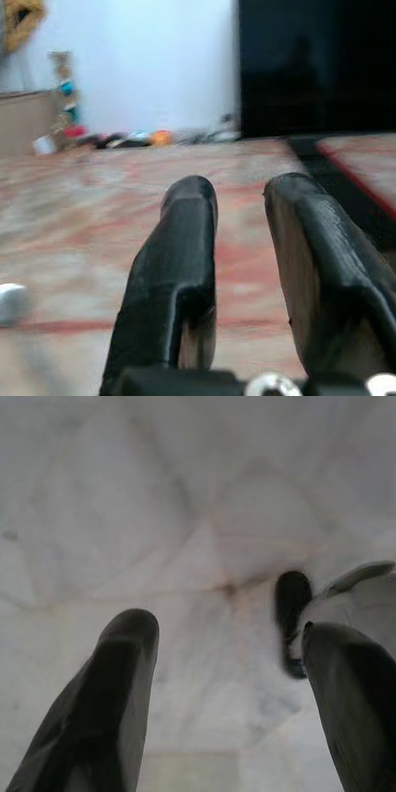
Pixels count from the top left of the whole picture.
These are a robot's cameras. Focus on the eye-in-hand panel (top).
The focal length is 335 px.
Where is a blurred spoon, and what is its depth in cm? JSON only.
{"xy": [4, 303], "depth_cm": 28.3}
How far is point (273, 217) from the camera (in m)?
0.097
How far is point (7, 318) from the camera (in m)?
0.284
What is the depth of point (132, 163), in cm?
84.2
